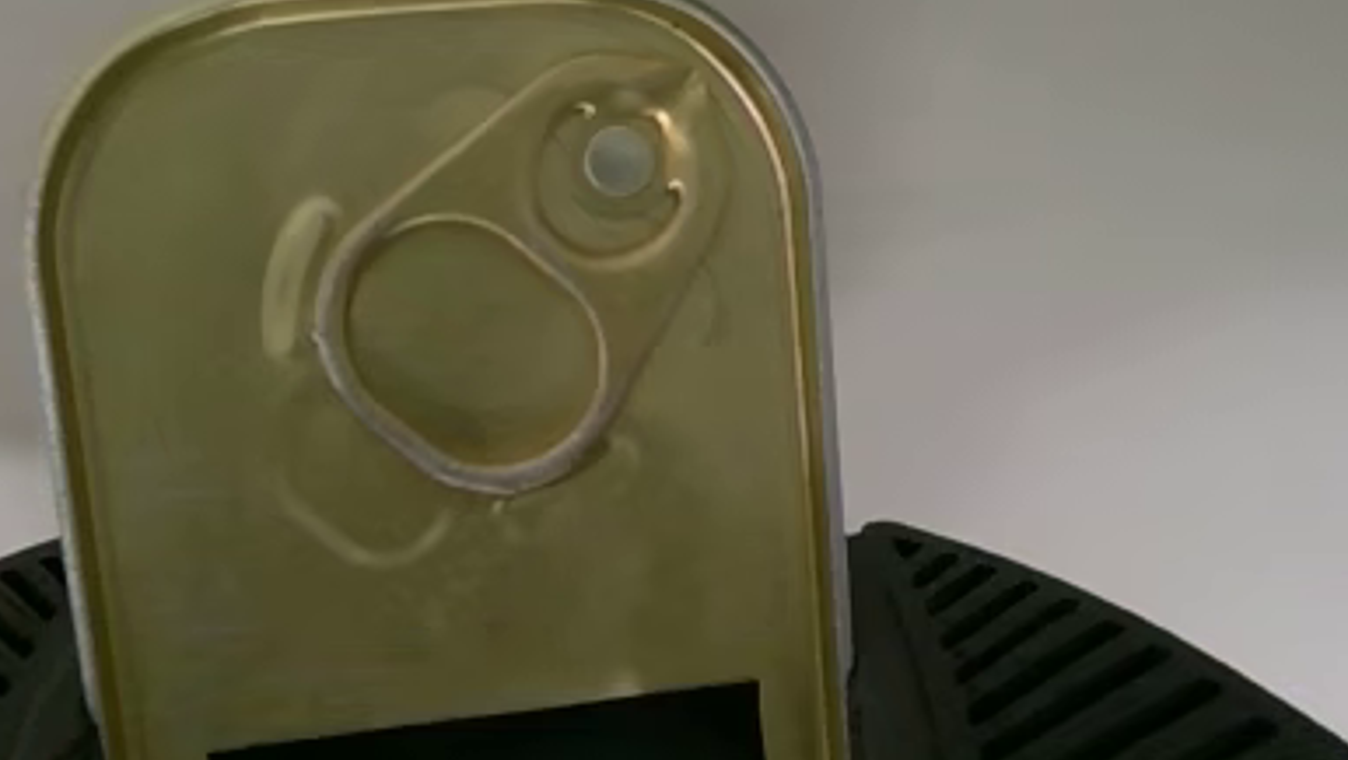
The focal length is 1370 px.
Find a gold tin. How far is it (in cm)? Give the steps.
Pixel: (432, 302)
Endpoints: (90, 668), (840, 603)
Apparent span = sqrt((840 - 90)^2 + (668 - 603)^2) = 753 px
Actual span: about 5.5 cm
Distance = focal length * actual span / apparent span = 1370 * 5.5 / 753 = 10.0 cm
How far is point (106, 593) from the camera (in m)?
0.097
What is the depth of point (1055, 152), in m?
0.168
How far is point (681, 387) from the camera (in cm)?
10.2
